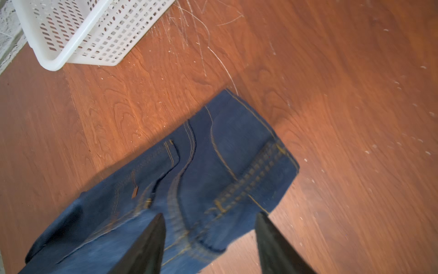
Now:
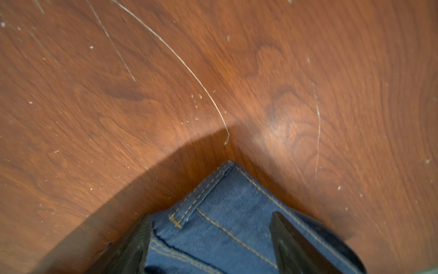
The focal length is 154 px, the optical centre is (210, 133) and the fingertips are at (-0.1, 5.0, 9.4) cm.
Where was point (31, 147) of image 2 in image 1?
[151, 98]
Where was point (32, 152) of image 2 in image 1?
[150, 101]
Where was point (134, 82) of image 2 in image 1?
[205, 77]
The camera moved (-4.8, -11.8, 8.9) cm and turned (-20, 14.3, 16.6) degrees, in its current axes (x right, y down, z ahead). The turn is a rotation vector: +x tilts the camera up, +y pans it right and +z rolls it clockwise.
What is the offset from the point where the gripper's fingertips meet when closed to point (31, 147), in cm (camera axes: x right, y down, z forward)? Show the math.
In image 1: (151, 98)
Lens distortion: small
With the camera's turn undone = (151, 98) rotated by (20, -14.3, -16.6) degrees = (68, 55)
Parallax in y = 55 − 147 = -92 px
Pixels from centre = 55 − 133 = -78 px
Depth = (focal length × move down − pixels from centre × move ahead) ÷ parallax = (154 × (-11.8) − (-78) × 8.9) ÷ (-92) = (-1817.2 − (-694.2)) ÷ (-92) = -1123 ÷ (-92) = 12.2 cm
Right of the camera = (x − centre x) × depth ÷ focal length = (31 − 210) × 12.2 ÷ 154 = -14.2 cm
Down from the camera = (y − centre y) × depth ÷ focal length = (147 − 133) × 12.2 ÷ 154 = 1.1 cm
Offset = (right, down, depth) − fingertips = (-14.2, 1.1, 12.2) − (-0.1, 5.0, 9.4) = (-14.1, -3.9, 2.8) cm
Between the fingers? no
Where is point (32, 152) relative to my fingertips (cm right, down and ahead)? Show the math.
In image 1: (150, 101)
Lens distortion: small
With the camera's turn undone = (150, 101) rotated by (20, -14.3, -16.6) degrees = (68, 60)
Parallax in y = 60 − 152 = -92 px
Pixels from centre = 60 − 133 = -73 px
Depth = (focal length × move down − pixels from centre × move ahead) ÷ parallax = (154 × (-11.8) − (-73) × 8.9) ÷ (-92) = (-1817.2 − (-649.7)) ÷ (-92) = -1167.5 ÷ (-92) = 12.7 cm
Right of the camera = (x − centre x) × depth ÷ focal length = (32 − 210) × 12.7 ÷ 154 = -14.7 cm
Down from the camera = (y − centre y) × depth ÷ focal length = (152 − 133) × 12.7 ÷ 154 = 1.6 cm
Offset = (right, down, depth) − fingertips = (-14.7, 1.6, 12.7) − (-0.1, 5.0, 9.4) = (-14.6, -3.4, 3.3) cm
Between the fingers? no
